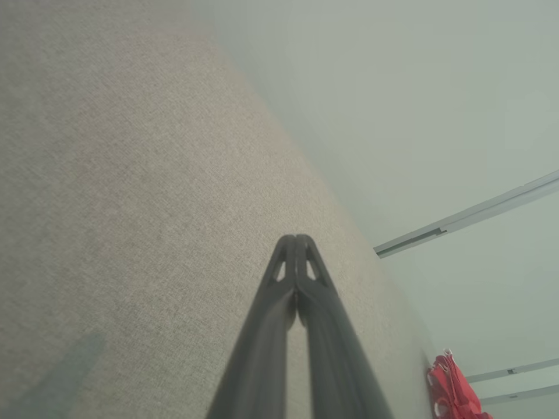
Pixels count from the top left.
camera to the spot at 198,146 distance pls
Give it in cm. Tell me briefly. Depth: 26.2 cm.
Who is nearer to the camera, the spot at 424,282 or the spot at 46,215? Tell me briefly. The spot at 46,215, by the look of it.
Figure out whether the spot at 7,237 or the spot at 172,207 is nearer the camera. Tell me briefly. That would be the spot at 7,237.
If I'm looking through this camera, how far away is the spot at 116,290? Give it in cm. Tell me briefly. The spot at 116,290 sits about 16.3 cm away.
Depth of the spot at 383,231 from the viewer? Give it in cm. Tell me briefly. That's 95.2 cm.
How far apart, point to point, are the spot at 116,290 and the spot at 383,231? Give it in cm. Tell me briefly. Roughly 90.7 cm.
